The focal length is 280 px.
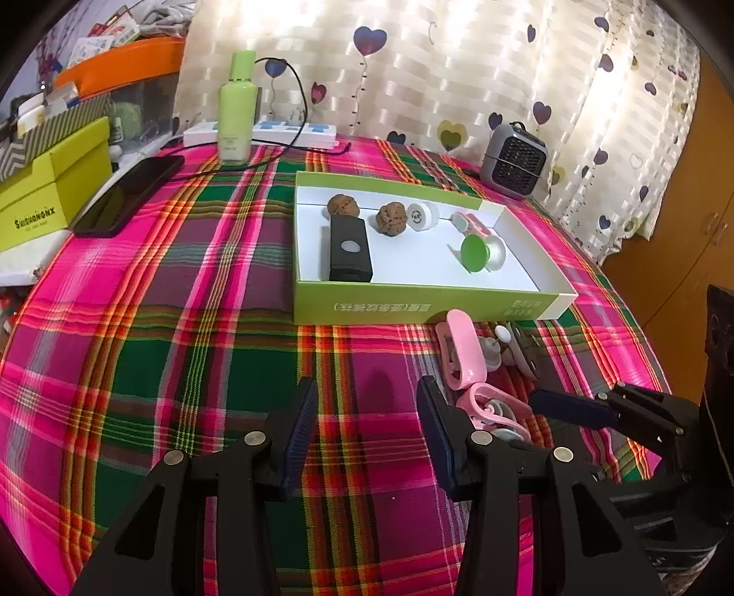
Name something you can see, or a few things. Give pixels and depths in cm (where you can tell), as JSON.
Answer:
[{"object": "black case", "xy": [350, 248], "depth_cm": 18.1}, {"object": "green spool", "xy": [477, 252], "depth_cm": 22.3}, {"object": "pink clip", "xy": [468, 223], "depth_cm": 26.9}, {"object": "curler", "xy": [466, 353], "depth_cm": 14.8}, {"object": "small grey heater", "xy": [516, 161], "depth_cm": 39.1}, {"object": "dark phone", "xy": [129, 195]}]

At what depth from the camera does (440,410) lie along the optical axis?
0.297 feet

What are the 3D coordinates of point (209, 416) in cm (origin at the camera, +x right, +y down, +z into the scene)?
(-7.6, 5.0, 11.5)

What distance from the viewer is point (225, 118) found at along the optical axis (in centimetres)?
24.1

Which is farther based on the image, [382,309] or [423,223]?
[423,223]

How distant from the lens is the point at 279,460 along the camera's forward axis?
0.226 ft

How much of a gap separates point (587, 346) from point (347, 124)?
1.808 feet

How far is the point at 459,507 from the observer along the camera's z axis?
11.0cm

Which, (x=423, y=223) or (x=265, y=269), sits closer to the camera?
(x=265, y=269)

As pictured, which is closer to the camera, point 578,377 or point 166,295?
point 166,295

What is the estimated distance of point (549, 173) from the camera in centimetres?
53.5

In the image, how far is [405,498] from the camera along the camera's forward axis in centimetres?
11.0

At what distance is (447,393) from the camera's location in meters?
0.154

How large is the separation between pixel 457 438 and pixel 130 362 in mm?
165

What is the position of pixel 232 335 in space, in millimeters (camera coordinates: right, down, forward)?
(-76, 13, 146)

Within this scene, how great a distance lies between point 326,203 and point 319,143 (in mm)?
199

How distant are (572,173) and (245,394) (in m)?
0.878

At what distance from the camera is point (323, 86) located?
0.407 metres
